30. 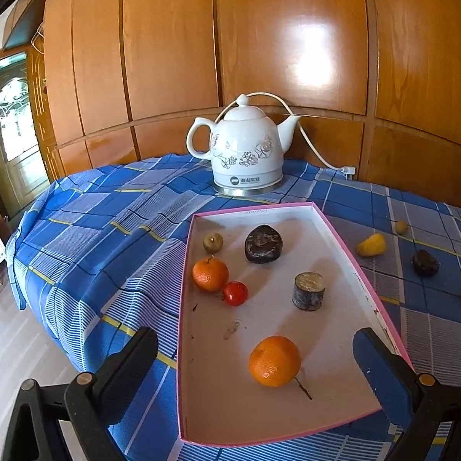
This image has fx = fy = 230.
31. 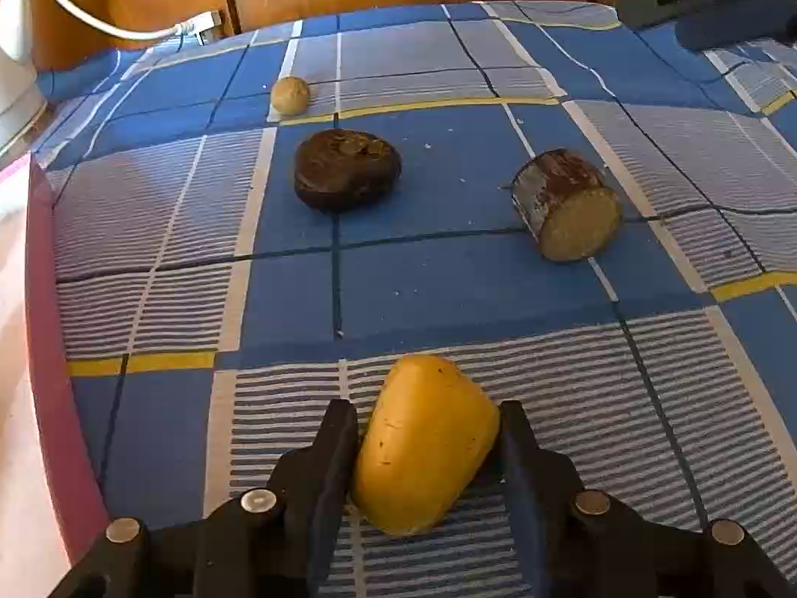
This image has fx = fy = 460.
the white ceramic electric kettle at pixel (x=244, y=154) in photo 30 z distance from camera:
15.5 in
